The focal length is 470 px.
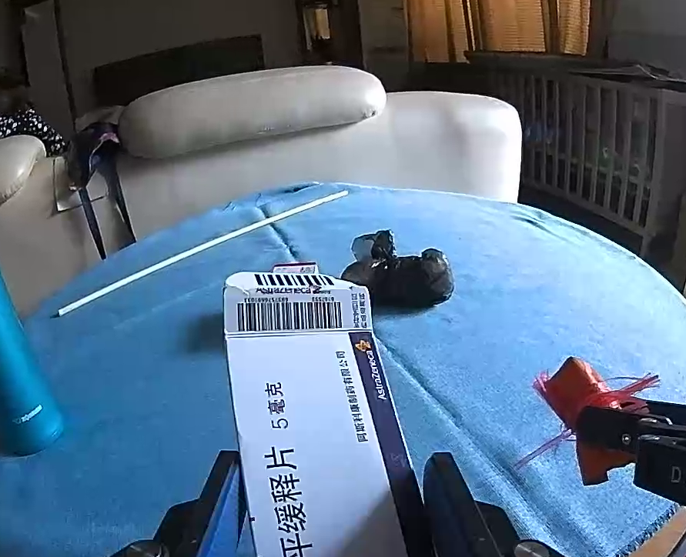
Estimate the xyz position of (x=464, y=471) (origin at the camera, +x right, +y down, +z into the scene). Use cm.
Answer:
(8.3, 12.8, 29.1)

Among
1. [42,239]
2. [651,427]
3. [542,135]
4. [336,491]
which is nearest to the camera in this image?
[336,491]

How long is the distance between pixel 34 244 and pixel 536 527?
3.055 ft

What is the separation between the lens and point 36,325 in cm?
53.4

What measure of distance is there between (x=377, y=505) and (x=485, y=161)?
1019 millimetres

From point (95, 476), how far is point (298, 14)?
5.000m

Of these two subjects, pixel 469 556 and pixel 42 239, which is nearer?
pixel 469 556

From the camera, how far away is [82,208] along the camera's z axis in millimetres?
806

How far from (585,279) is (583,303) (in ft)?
0.224

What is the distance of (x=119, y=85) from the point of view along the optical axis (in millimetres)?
4001

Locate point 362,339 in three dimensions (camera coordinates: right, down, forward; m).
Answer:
(0.006, 0.018, 0.137)

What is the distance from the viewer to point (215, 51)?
13.774 feet

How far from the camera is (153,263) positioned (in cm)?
66.8

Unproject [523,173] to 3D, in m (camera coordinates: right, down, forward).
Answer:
(1.029, -0.626, 2.543)

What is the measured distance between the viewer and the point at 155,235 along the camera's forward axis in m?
0.785

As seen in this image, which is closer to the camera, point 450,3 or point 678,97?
point 678,97

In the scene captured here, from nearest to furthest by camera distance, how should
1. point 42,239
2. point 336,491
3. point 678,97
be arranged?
point 336,491, point 42,239, point 678,97

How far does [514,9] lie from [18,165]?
338.0 centimetres

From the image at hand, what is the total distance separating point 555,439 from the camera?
30.7 cm

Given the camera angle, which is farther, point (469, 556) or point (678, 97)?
point (678, 97)

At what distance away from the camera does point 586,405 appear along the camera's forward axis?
0.664 ft

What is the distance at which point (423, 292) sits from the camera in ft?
1.580

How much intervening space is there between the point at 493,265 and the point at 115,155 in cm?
69.4
